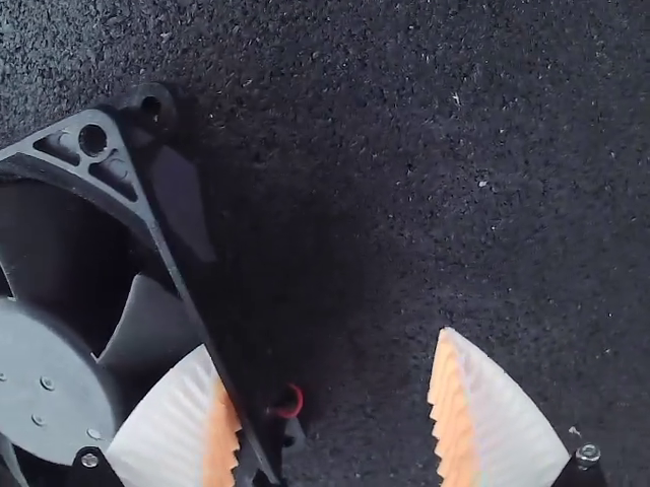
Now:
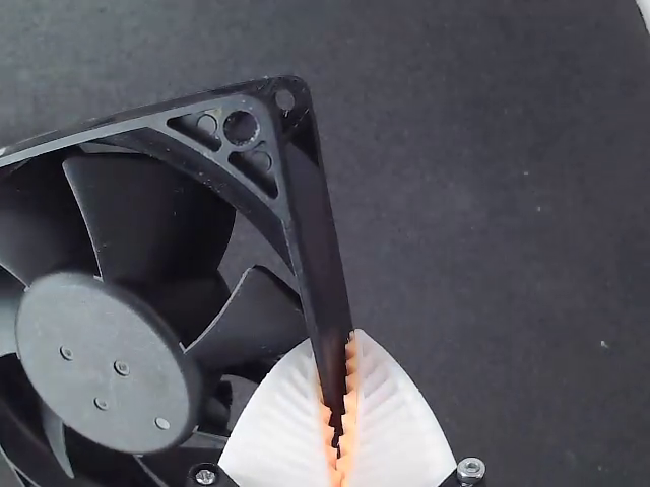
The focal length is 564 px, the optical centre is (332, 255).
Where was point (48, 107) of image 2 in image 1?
out of view
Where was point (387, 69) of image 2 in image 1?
out of view
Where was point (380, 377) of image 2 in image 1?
moved
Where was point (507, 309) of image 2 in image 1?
[379, 386]
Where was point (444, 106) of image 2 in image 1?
out of view
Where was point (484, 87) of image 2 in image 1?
out of view
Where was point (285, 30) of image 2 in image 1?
out of view
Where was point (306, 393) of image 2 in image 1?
moved
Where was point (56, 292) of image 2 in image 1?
out of view
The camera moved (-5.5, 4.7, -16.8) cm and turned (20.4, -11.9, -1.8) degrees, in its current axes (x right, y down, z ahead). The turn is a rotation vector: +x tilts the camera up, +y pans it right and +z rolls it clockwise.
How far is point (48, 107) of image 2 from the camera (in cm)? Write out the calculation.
Match in image 1: out of view, so can't triangulate
Depth ≈ 31.9 cm
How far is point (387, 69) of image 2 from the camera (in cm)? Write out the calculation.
Match in image 1: out of view, so can't triangulate
Depth ≈ 27.2 cm
